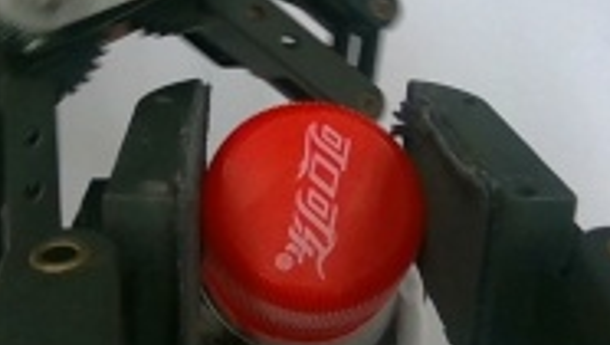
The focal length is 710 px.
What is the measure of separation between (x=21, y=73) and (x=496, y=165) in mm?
89

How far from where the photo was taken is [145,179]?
76 millimetres

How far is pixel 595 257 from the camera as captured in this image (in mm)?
72

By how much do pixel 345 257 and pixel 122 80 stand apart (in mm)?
248

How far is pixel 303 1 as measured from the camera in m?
0.169

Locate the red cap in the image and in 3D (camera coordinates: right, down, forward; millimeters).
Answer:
[309, 218], at (0, 6, 91)

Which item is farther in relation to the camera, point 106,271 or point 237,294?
point 237,294

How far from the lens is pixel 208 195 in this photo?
0.092 meters

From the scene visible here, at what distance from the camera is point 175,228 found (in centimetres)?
7.5

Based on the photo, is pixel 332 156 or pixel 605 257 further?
pixel 332 156

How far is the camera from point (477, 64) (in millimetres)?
336

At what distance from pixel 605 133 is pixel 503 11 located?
0.240 ft

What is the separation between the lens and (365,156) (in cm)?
9.5

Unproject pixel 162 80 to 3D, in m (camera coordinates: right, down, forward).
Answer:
(-0.066, -0.042, 0.320)

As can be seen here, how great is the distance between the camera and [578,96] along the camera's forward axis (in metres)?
0.335

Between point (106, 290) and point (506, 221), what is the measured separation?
0.041 meters

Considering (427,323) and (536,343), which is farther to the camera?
(427,323)

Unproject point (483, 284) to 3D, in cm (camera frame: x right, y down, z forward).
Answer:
(1.9, 1.2, 8.1)
